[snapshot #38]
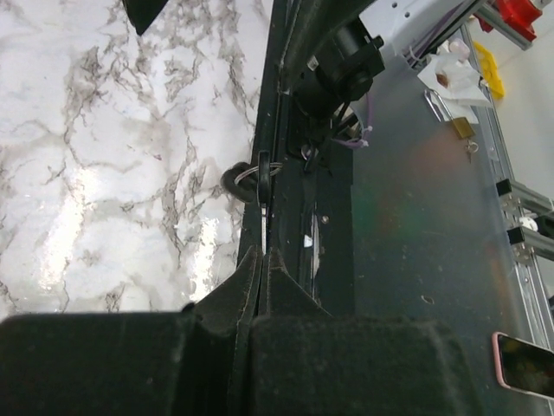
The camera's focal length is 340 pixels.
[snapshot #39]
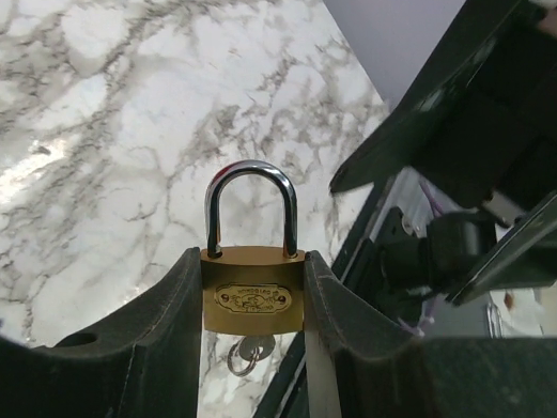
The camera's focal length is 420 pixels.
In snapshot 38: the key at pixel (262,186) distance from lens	14.5 cm
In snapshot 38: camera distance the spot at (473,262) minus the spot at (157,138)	19.2 cm
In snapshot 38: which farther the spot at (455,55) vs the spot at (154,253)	The spot at (455,55)
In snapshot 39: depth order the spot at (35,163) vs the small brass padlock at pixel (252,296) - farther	The spot at (35,163)
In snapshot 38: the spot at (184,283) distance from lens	33.9 cm
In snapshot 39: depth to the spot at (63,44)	32.5 cm
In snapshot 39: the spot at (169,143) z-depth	37.3 cm
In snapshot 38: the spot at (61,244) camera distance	30.1 cm
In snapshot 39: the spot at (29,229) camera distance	27.7 cm
